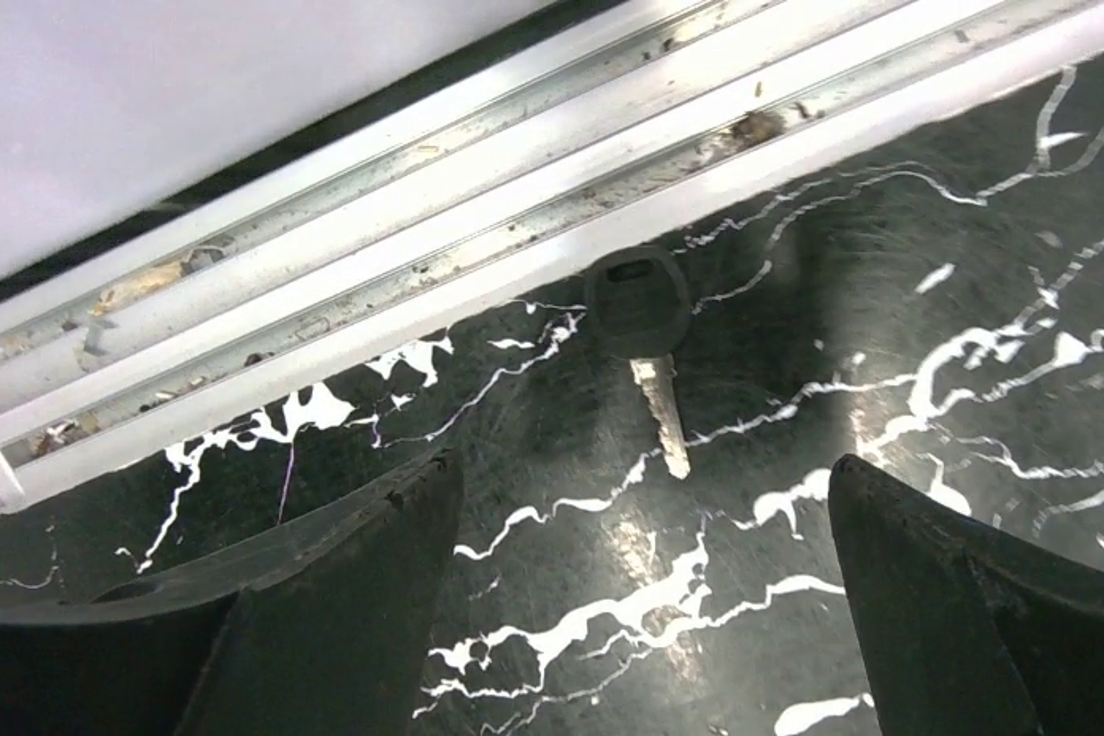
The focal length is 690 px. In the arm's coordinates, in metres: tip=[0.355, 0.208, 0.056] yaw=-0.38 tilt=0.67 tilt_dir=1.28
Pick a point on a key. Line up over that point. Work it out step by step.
Key: at (646, 341)
Where the gripper would land: (653, 422)
Offset right in the image ≈ -0.001 m
Offset up in the image ≈ 0.022 m
Image right, in the arm's axes = (cos(yaw), sin(yaw)) = (cos(-0.38), sin(-0.38)) = (0.929, -0.371)
Image up, in the arm's axes = (-sin(yaw), cos(yaw)) = (0.371, 0.929)
Move = offset right × image right + offset up × image up = -0.001 × (0.929, -0.371) + 0.022 × (0.371, 0.929) = (0.007, 0.021) m
Goal = tip + move = (0.355, 0.208) + (0.007, 0.021) = (0.362, 0.229) m
Length of the move = √(0.007² + 0.021²) = 0.022 m
Lined up before moving (within 0.02 m)? 0.022 ≥ 0.02, so no
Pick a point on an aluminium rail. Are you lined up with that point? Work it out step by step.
Aluminium rail: at (468, 191)
Where the gripper would land: (653, 422)
Offset right in the image ≈ -0.050 m
Offset up in the image ≈ 0.062 m
Image right, in the arm's axes = (cos(yaw), sin(yaw)) = (cos(-0.38), sin(-0.38)) = (0.929, -0.371)
Image up, in the arm's axes = (-sin(yaw), cos(yaw)) = (0.371, 0.929)
Move = offset right × image right + offset up × image up = -0.050 × (0.929, -0.371) + 0.062 × (0.371, 0.929) = (-0.023, 0.076) m
Goal = tip + move = (0.355, 0.208) + (-0.023, 0.076) = (0.332, 0.284) m
Length of the move = √((-0.023)² + 0.076²) = 0.079 m
Lined up (within 0.02 m)? 0.079 ≥ 0.02, so no
